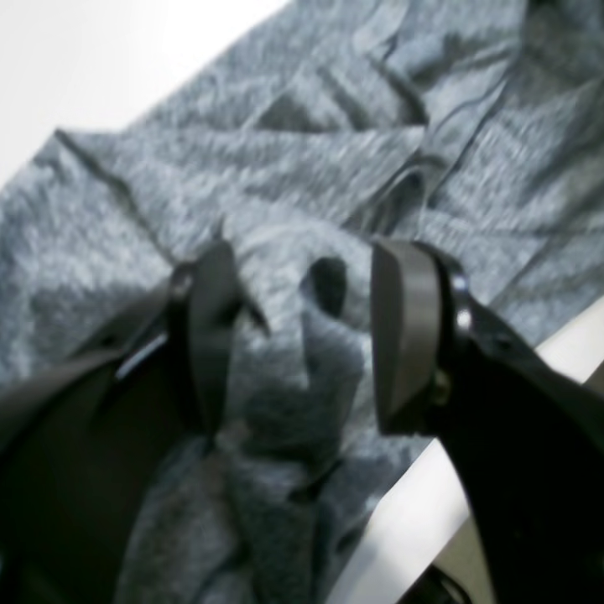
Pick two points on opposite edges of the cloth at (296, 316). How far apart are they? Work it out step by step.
Real span ~ 17.4 cm
Endpoints: (167, 101), (395, 479)
Apparent span = sqrt((395 - 167)**2 + (479 - 101)**2) = 441 px
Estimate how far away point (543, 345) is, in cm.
20.5
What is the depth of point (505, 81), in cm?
21.8
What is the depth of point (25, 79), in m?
0.17
